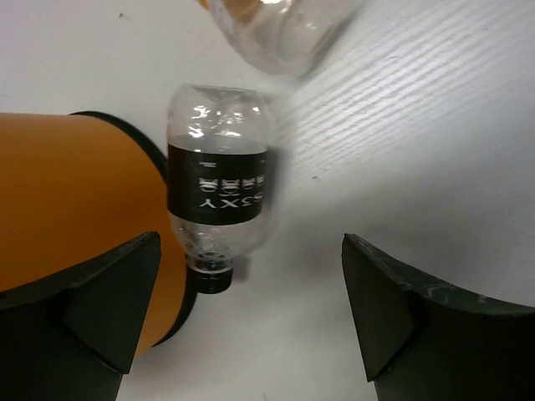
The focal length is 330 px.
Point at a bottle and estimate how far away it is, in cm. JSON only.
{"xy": [218, 125], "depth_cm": 18.3}
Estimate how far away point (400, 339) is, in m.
0.084
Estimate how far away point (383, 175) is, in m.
0.198
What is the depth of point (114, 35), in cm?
26.4
